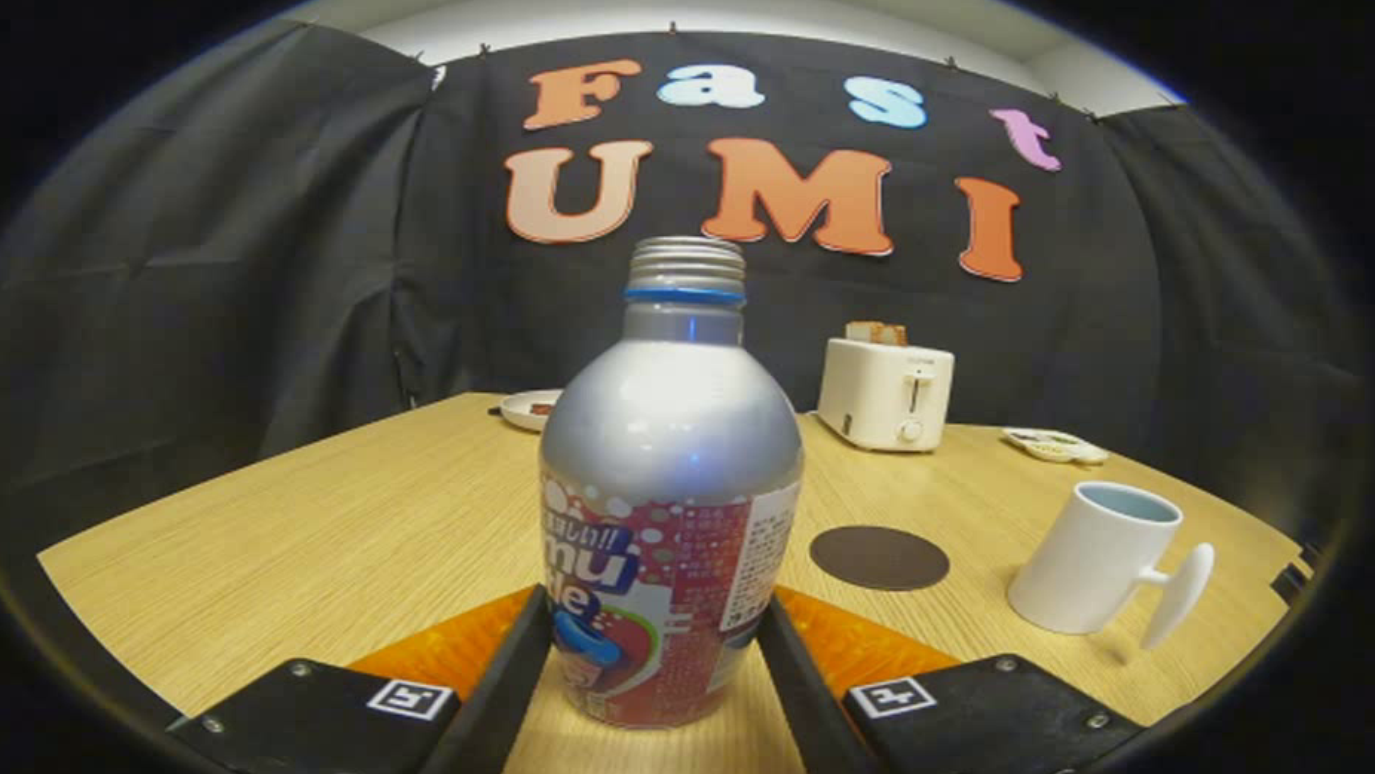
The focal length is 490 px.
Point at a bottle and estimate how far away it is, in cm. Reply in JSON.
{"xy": [670, 436], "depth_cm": 10.5}
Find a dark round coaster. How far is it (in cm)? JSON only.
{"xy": [882, 557], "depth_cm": 26.4}
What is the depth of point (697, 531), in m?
0.107
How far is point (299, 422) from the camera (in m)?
0.733
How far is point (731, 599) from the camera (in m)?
0.119
